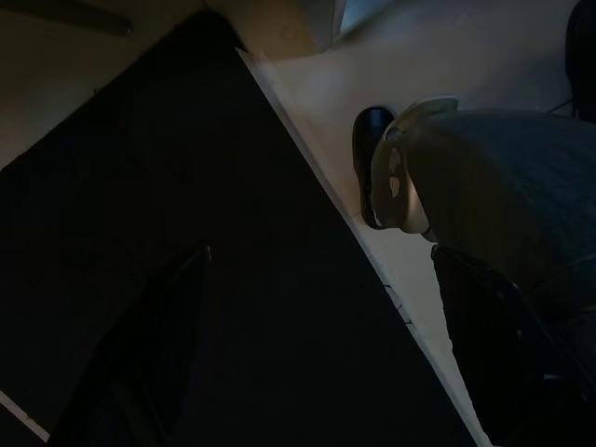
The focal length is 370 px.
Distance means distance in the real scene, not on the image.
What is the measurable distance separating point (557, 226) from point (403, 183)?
150 millimetres

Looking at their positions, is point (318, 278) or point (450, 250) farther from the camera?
point (318, 278)

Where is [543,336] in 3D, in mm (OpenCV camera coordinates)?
(44, 20, 66)

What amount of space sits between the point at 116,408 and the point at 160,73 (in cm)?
59.2

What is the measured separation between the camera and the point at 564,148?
0.423 ft

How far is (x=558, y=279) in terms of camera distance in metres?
0.102

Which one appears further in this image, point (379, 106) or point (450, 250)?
point (379, 106)

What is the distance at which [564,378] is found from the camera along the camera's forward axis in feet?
0.196

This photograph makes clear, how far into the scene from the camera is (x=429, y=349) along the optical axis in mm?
644

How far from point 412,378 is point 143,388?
0.677m

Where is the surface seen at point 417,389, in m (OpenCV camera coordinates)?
(0.214, 0.296, 0.660)

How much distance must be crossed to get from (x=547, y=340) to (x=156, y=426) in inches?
2.97

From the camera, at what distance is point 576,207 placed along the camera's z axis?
0.107m

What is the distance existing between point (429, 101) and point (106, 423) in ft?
0.851

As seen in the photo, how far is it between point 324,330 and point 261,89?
1.340ft

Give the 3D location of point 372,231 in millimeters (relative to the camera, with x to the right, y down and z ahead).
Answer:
(120, 12, 603)

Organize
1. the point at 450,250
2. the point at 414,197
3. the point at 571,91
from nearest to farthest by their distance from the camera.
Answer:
1. the point at 450,250
2. the point at 414,197
3. the point at 571,91

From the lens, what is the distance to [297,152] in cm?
57.8

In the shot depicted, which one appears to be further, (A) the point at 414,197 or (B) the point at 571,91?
(B) the point at 571,91

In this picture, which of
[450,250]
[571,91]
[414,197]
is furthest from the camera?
[571,91]

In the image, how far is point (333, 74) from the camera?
0.550 meters

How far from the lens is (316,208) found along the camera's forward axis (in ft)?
1.960

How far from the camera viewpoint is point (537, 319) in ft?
0.229
